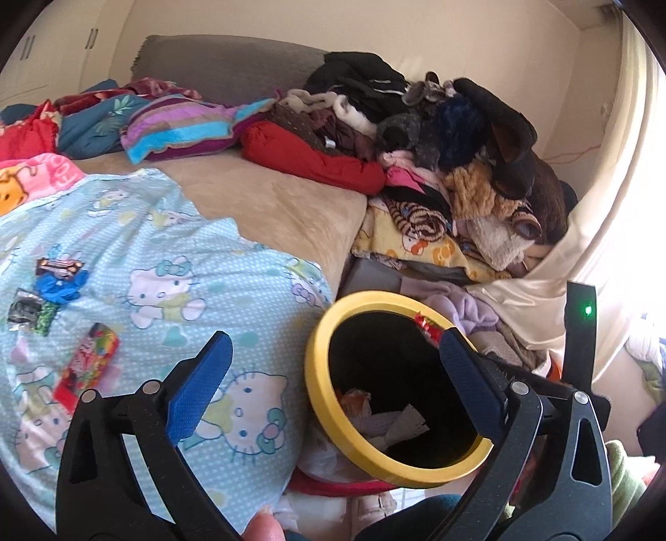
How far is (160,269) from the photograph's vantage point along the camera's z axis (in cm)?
27.3

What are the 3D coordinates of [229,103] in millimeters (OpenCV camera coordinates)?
(-619, -967, 1222)

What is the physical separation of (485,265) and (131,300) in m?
1.028

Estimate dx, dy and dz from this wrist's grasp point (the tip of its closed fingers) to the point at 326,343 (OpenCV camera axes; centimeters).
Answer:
(-0.6, 4.5, 12.3)

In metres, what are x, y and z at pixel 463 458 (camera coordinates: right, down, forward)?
(0.140, 0.207, 0.188)

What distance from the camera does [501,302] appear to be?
721 millimetres

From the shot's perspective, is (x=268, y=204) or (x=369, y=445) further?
(x=268, y=204)

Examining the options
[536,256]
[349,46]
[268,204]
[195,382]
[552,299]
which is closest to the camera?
[195,382]

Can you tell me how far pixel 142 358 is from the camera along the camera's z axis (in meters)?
0.178

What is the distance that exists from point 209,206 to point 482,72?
1.797 m

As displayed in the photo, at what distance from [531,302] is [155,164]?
4.045 ft

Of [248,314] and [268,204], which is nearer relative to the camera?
[248,314]

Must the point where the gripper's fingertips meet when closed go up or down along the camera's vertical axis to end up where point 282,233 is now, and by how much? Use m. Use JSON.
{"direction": "up", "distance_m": 0.094}

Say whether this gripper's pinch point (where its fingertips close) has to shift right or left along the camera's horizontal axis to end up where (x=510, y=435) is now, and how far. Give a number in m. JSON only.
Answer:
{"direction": "right", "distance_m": 0.048}

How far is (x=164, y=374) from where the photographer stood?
0.177m

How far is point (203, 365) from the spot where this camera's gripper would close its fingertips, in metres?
0.069

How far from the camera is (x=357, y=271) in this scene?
0.895 meters

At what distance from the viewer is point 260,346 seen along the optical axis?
25.4cm

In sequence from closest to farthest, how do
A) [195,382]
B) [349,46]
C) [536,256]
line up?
[195,382] < [536,256] < [349,46]

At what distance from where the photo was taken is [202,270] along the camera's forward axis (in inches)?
11.66

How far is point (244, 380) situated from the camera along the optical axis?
21.4 cm

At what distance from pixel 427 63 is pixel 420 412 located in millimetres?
1779

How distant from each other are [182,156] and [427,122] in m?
0.847

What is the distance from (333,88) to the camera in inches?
34.87

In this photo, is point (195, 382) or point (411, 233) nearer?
point (195, 382)

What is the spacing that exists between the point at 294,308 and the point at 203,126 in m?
0.653

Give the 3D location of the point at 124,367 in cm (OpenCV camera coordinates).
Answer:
(-18.9, 9.3, 16.1)
